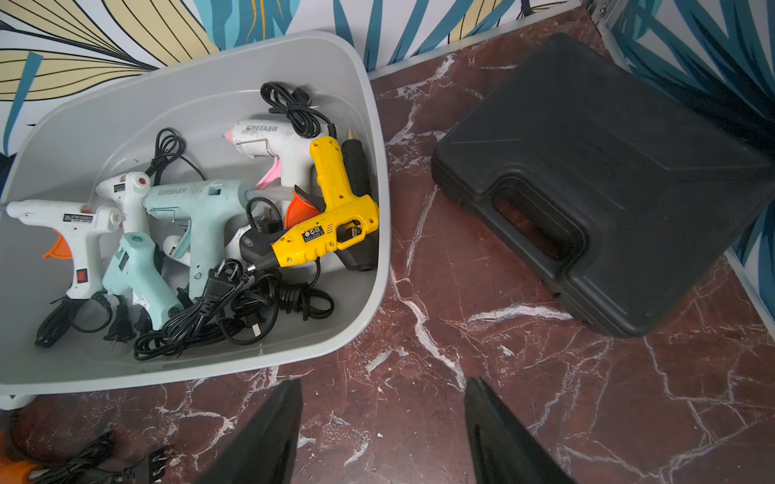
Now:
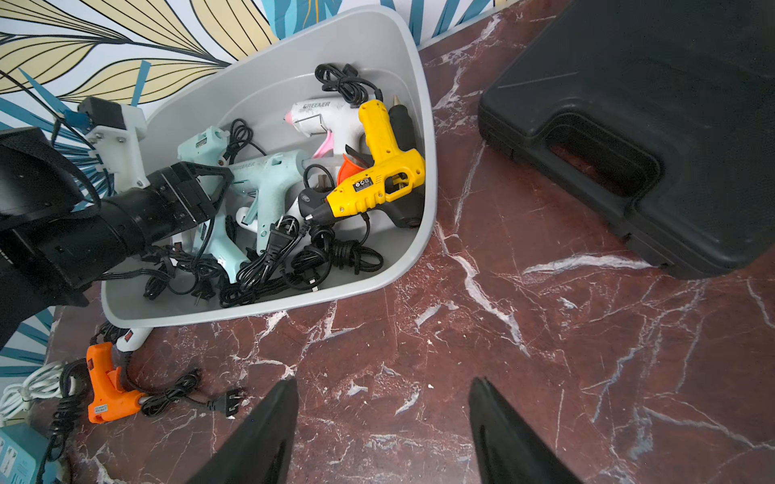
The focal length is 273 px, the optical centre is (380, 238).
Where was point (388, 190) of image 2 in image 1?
[340, 239]
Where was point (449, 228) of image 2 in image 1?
[401, 271]
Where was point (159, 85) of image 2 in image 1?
[58, 81]
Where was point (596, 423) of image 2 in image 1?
hidden
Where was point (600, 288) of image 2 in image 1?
[534, 337]
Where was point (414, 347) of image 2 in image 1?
[364, 395]
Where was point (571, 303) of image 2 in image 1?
[509, 351]
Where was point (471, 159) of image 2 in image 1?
[424, 202]
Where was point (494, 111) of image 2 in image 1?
[446, 165]
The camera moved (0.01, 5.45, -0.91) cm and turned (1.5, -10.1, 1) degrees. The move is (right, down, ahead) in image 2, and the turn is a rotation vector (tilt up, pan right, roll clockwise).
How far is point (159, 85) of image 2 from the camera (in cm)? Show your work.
In image 1: (58, 81)
Lens distortion: small, but non-square pixels can throw off triangulation
Depth ≈ 41.2 cm
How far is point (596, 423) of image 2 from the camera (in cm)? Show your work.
In image 1: hidden, so can't triangulate
Depth ≈ 23.0 cm
